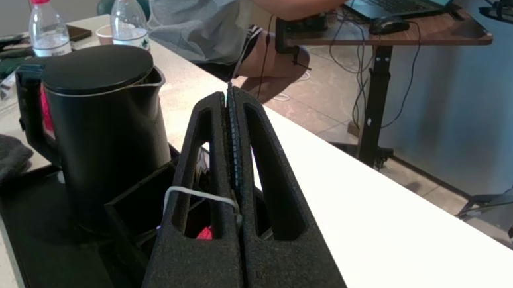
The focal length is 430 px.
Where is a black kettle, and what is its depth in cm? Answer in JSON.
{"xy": [100, 81], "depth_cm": 41.9}
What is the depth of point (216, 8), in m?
1.202
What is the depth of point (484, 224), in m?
1.177
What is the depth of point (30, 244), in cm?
49.3
